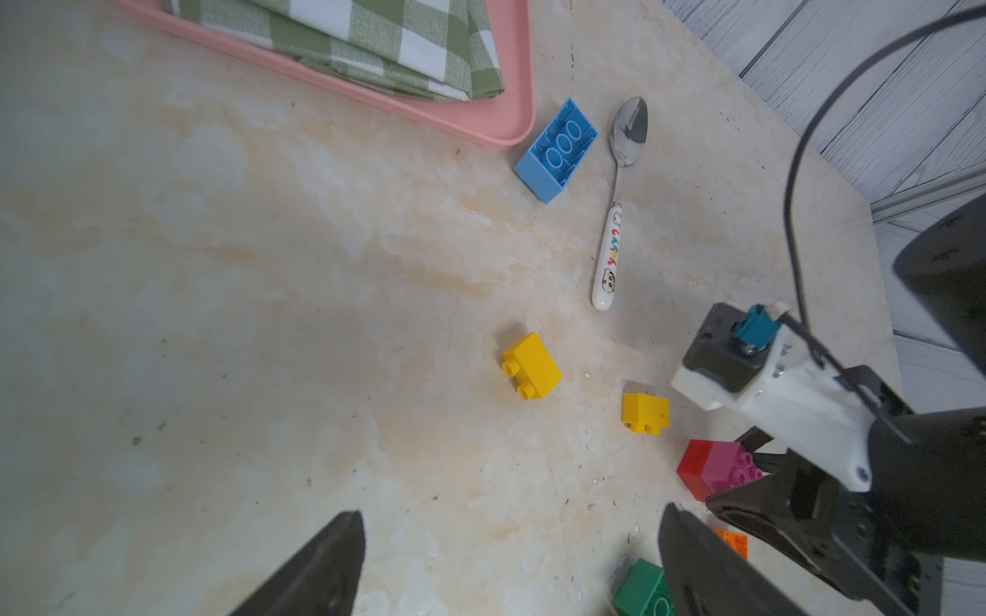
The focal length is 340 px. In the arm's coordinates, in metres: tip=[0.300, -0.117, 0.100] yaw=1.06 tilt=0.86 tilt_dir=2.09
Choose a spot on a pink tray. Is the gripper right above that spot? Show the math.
Pink tray: pixel (496, 133)
Spot straight below the gripper: (411, 476)
Gap right in the picture ≈ 0.042 m
Gap up in the picture ≈ 0.199 m
Picture right, in the arm's axes = (cos(yaw), sin(yaw)) = (cos(1.06), sin(1.06)) = (0.489, 0.872)
Picture up, in the arm's axes = (-sin(yaw), cos(yaw)) = (-0.872, 0.489)
Move = gap right × picture right + gap up × picture up = 0.042 × (0.489, 0.872) + 0.199 × (-0.872, 0.489) = (-0.153, 0.134) m
Target = tip + move = (0.300, -0.117) + (-0.153, 0.134) = (0.147, 0.017) m
Distance to move = √((-0.153)² + 0.134²) = 0.203 m
Lined up (within 0.02 m)? 0.203 ≥ 0.02, so no
